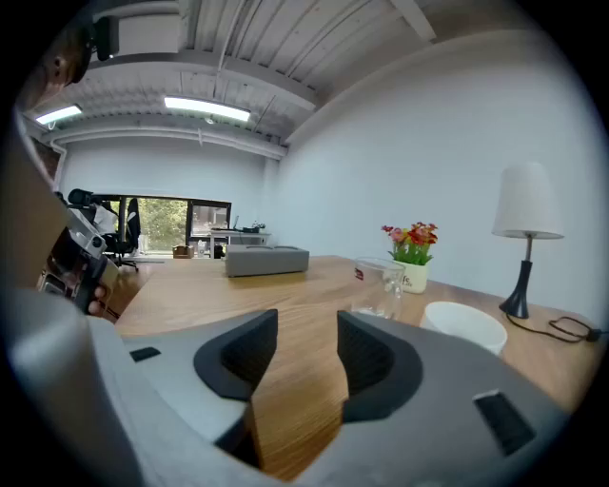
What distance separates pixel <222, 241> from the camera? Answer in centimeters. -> About 285.6 cm from the camera.
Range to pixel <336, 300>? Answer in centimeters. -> I'd estimate 28.2 cm.
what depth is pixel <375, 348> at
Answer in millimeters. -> Close to 61 mm.
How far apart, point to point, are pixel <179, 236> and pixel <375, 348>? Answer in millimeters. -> About 3776 mm.
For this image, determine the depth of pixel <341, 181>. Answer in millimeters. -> I'd estimate 1434 mm.
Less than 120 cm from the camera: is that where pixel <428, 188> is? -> Yes
